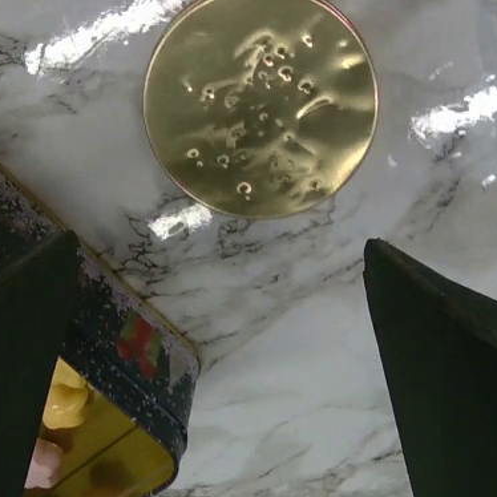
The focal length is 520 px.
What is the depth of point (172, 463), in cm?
18.3
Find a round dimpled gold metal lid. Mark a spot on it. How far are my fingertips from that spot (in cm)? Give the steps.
Where the fingertips would meet: pixel (216, 252), depth ≈ 14.9 cm
Round dimpled gold metal lid: pixel (259, 93), depth ≈ 18.1 cm
Ahead = object depth − fingertip depth = 18.1 − 14.9 = 3.2 cm
Right of the fingertips ≈ 1.4 cm
Down from the fingertips ≈ -5.1 cm
Straight-line distance = √(ahead² + right² + down²) = √(3.2² + 1.4² + (-5.1)²) = 6.2 cm
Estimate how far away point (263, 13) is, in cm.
17.3
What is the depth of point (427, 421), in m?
0.101
